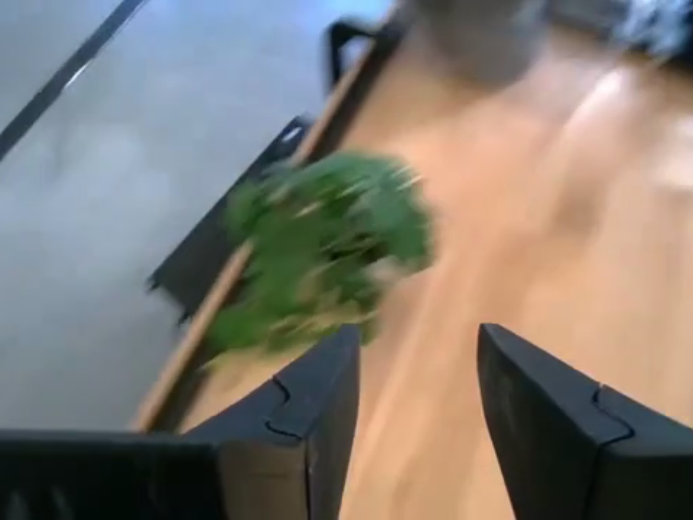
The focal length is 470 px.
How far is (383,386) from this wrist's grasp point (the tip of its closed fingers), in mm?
316

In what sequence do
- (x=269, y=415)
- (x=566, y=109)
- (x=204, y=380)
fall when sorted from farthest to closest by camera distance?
(x=566, y=109) → (x=204, y=380) → (x=269, y=415)

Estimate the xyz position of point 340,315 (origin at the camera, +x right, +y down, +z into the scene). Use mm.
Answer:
(-5, 46, 385)

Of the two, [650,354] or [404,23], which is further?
[404,23]

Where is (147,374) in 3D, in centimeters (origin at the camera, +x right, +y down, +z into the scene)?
(-53.1, 30.8, 127.4)

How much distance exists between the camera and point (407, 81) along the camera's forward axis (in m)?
0.56

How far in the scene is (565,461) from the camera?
0.06 meters

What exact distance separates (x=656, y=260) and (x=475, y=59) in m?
0.29

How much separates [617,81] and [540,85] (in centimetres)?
10.2

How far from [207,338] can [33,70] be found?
1.84m

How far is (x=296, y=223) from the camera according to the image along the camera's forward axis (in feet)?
1.17

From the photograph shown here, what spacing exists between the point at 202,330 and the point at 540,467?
0.37 meters

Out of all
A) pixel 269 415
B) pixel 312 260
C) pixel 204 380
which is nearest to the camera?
pixel 269 415

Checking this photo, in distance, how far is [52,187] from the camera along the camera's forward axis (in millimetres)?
1533

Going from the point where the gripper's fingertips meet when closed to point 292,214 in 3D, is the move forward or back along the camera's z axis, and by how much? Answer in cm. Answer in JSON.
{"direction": "forward", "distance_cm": 24.8}

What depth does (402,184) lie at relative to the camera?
0.36 metres

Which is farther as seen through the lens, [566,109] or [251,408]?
[566,109]

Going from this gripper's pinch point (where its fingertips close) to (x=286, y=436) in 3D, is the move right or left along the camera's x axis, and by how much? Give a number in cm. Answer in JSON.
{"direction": "left", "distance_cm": 2.3}

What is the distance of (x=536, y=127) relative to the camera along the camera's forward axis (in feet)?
1.76

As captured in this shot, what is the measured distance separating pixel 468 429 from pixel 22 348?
4.426 feet

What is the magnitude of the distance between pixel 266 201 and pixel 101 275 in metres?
1.22

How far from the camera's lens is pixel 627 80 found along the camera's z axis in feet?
1.87

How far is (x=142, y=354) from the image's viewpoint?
1.30m

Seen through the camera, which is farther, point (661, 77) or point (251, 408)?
point (661, 77)

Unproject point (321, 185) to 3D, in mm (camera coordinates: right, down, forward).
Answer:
(-18, -55, 347)

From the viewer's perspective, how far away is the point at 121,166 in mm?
1569

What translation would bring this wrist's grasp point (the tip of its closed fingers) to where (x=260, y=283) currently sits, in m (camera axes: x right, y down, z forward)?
(-0.082, -0.002, 0.258)
